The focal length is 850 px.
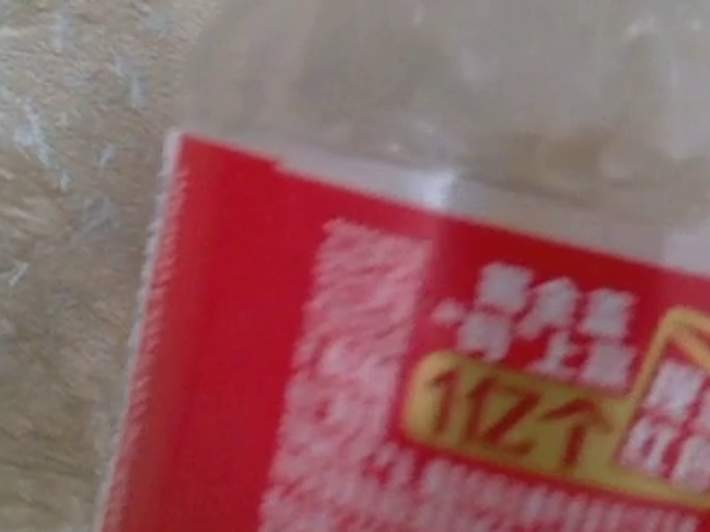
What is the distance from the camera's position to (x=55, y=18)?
0.098 metres

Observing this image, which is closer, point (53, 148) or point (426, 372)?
point (426, 372)

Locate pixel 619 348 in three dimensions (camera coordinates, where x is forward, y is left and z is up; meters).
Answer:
(0.053, -0.017, -0.005)

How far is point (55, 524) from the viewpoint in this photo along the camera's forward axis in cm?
10.8

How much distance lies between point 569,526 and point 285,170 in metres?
0.030

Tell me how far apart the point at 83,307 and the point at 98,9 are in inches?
1.38

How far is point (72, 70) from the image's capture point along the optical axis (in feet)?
0.324

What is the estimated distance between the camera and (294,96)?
0.096 m

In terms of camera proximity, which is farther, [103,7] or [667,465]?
[103,7]

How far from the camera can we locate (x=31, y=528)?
10.8cm

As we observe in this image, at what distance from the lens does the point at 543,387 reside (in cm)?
5.3

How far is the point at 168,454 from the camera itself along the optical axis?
2.55 inches

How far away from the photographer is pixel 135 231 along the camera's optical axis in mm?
102

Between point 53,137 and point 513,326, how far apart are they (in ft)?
0.221

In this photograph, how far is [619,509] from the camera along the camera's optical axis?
0.177 feet

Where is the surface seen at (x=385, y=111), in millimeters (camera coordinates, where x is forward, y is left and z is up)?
(92, -3, 17)

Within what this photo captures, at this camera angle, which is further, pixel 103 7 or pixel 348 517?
pixel 103 7

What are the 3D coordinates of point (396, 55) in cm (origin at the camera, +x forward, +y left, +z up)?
(9.4, -0.5, 2.3)

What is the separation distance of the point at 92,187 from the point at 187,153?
0.123ft

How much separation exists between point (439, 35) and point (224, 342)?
0.049 meters

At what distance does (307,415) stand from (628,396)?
2.1cm
